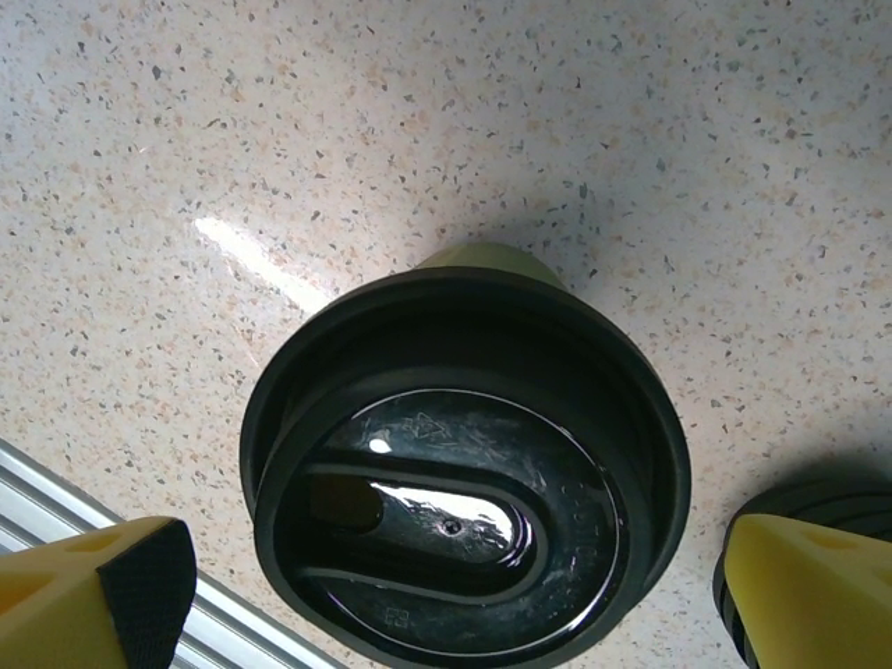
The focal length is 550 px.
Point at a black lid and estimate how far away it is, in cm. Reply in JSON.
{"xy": [456, 439], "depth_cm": 9.1}
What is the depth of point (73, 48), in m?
0.19
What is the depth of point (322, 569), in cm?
9.9
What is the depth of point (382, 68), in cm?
18.2
